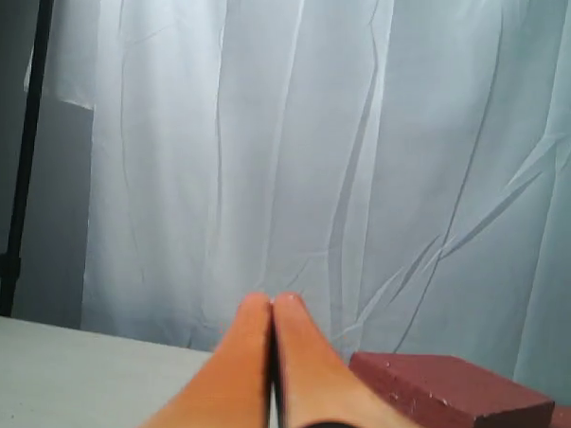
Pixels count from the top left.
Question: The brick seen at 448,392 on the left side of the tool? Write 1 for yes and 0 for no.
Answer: 0

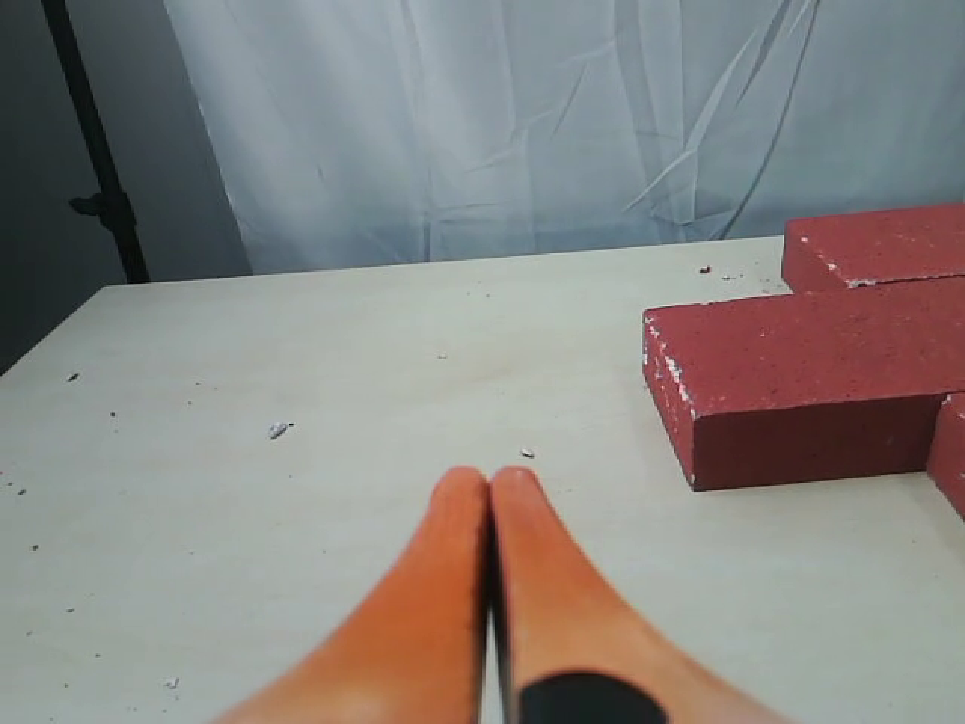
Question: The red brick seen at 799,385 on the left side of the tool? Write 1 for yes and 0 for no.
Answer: 0

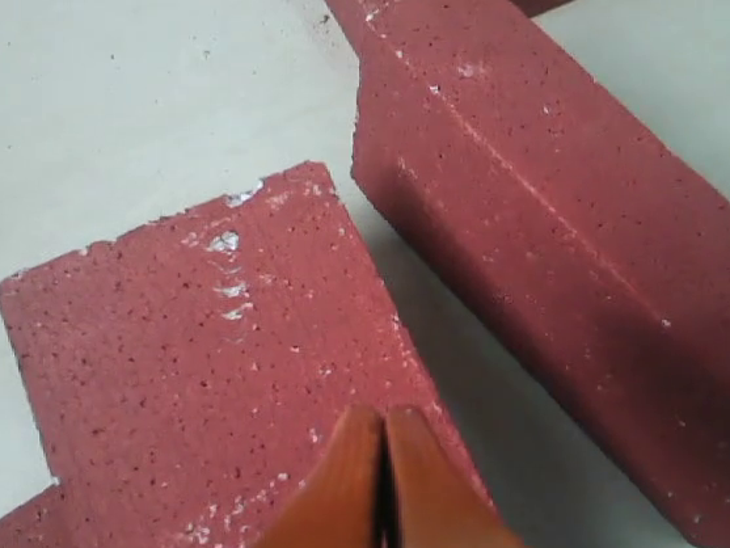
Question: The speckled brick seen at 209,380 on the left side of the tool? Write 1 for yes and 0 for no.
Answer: 1

